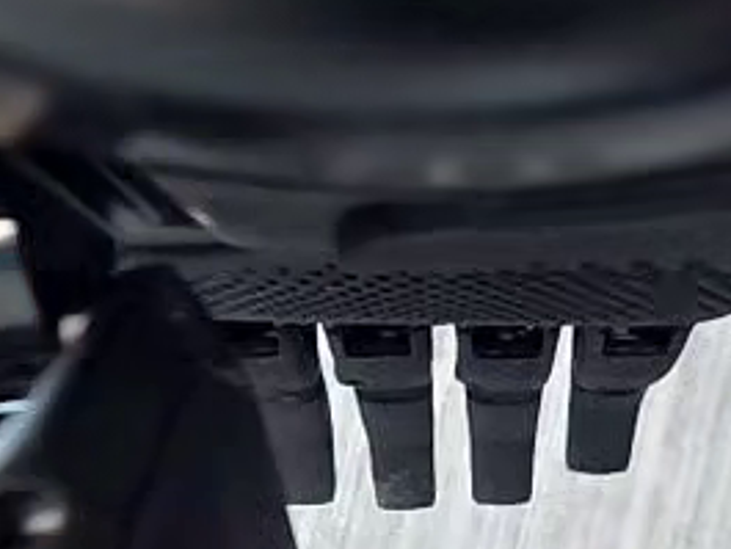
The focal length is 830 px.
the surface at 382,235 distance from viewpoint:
0.070m
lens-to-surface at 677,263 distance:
0.078m
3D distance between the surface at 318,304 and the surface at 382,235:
0.021m
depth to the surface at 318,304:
0.089m
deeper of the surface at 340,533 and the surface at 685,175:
the surface at 340,533
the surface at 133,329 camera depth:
0.057m
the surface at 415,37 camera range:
0.051m
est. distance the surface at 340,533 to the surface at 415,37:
0.627m
